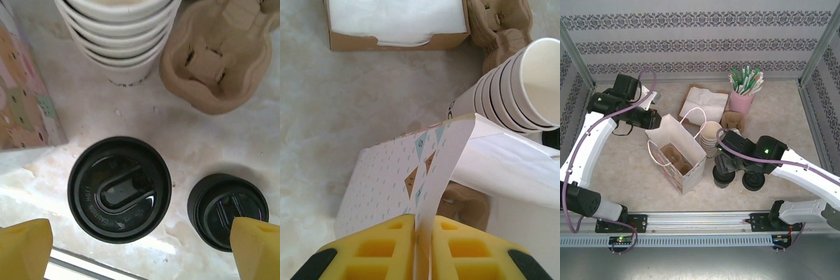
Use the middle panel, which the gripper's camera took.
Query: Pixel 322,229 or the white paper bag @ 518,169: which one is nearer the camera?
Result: white paper bag @ 518,169
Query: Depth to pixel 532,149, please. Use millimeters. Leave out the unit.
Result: 119
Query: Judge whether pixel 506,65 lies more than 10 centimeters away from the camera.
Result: Yes
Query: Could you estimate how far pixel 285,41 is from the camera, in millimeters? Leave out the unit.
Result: 321
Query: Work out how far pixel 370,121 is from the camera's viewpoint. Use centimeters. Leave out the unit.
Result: 35.1
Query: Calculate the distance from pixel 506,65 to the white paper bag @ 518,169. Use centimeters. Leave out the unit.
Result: 12.5
